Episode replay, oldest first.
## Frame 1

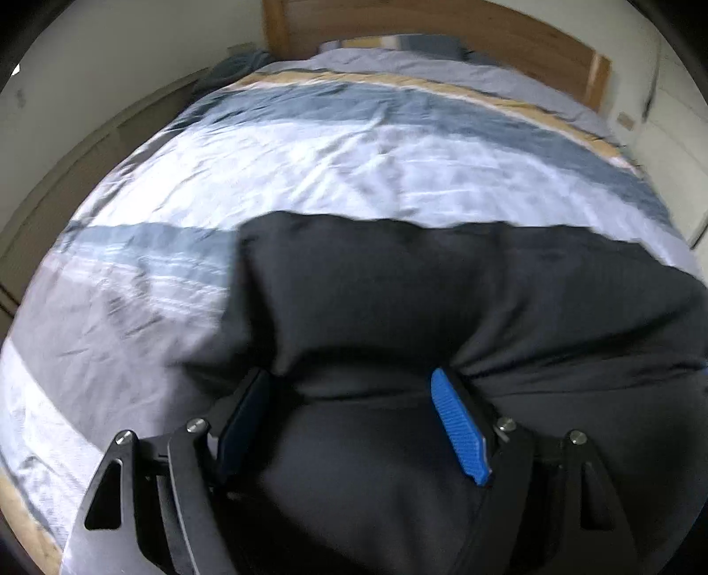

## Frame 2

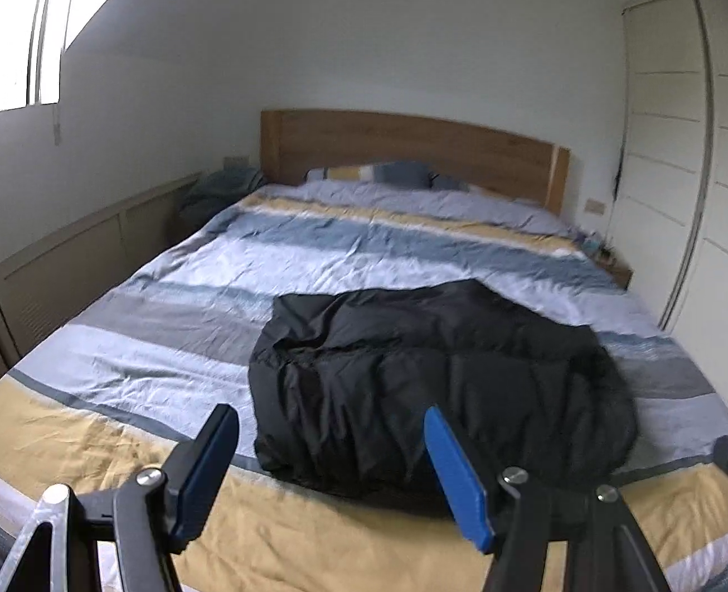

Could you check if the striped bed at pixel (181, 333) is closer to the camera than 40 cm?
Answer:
Nope
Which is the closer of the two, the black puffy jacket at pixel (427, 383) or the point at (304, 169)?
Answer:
That's the black puffy jacket at pixel (427, 383).
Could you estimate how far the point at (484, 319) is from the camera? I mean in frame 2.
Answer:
44.8 cm, roughly.
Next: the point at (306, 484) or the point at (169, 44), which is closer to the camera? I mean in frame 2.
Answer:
It looks like the point at (306, 484) is nearer.
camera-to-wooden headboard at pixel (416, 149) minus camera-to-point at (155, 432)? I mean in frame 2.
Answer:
The gap is 142.6 cm.
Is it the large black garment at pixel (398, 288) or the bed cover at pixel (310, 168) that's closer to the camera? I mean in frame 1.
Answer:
It looks like the large black garment is nearer.
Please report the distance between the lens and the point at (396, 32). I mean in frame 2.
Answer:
154.2 cm from the camera.
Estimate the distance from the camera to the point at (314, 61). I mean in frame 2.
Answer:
About 164.8 cm from the camera.
